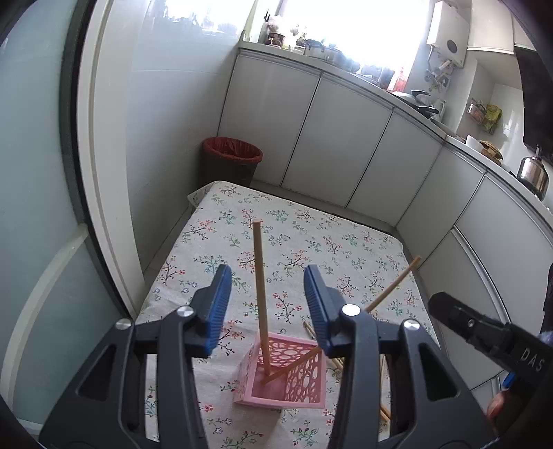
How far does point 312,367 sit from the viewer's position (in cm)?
18.5

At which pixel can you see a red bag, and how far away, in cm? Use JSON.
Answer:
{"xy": [232, 162], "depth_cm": 77.8}

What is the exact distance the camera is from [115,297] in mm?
253

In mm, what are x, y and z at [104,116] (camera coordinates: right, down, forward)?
(-156, -97, 142)

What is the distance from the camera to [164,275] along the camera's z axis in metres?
0.30

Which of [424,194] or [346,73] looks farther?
[424,194]

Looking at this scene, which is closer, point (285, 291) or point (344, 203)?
point (285, 291)

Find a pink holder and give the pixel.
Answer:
(283, 373)

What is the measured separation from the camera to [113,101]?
0.476 ft

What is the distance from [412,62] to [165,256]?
2.00 metres

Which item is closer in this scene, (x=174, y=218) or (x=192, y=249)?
(x=192, y=249)

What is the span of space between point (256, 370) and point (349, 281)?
27.2 cm

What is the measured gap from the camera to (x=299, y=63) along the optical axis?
0.77m

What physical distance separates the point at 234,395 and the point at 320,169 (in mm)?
1045

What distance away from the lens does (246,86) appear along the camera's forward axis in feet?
2.82

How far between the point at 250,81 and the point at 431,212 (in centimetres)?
115.2

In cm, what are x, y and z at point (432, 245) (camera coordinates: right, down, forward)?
(85.8, 14.2, 84.8)

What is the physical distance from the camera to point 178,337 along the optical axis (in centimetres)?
6.1

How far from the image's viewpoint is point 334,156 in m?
1.01
